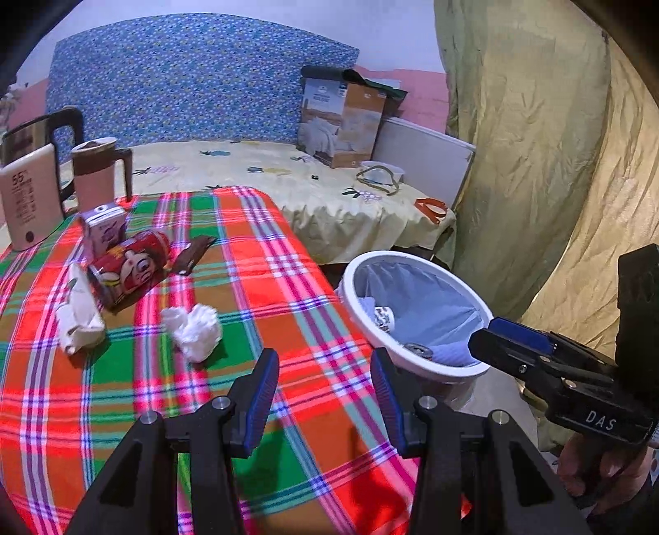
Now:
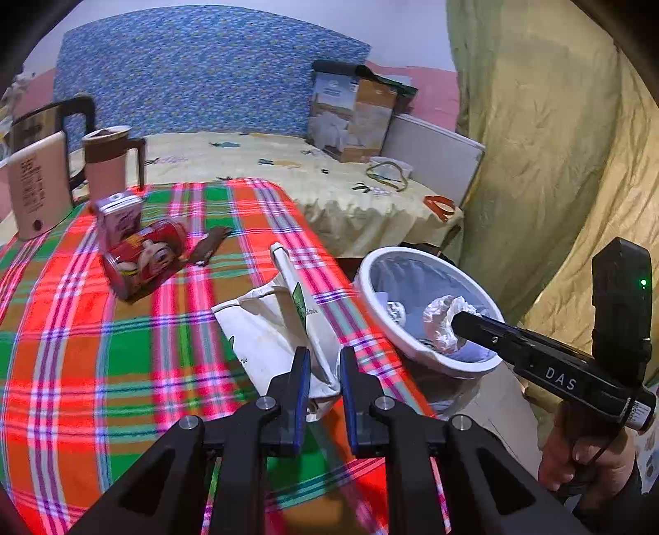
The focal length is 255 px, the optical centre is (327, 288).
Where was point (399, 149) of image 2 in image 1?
[390, 153]
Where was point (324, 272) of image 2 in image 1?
[306, 278]
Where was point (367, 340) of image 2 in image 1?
[348, 346]
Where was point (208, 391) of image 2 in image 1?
[188, 399]
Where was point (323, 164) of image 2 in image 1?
[313, 170]
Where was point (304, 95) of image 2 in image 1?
[294, 101]
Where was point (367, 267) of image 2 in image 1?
[351, 272]
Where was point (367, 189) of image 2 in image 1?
[356, 194]
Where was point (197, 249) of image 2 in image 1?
[179, 258]
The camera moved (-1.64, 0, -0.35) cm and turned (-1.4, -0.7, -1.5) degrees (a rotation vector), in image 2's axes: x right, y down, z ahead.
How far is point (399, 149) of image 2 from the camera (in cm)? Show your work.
Match in image 1: (390, 153)
Lens distortion: too large to triangulate
Depth ≈ 127.9 cm
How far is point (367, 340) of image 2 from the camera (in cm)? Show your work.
Match in image 1: (348, 346)
Lens distortion: small
With the camera's turn undone = (348, 346) rotated by (1.4, 0.7, 1.5) degrees = (350, 340)
Shift in x = 350 - 367 = -17 px
Pixels from centre = 350 - 327 = 23 px
Depth = (focal length * move right - pixels from centre * move ahead) / shift = (255 * (-1.64) - 23 * (-0.35)) / (-17) = (-418.2 - (-8.05)) / (-17) = -410.15 / (-17) = 24.1 cm
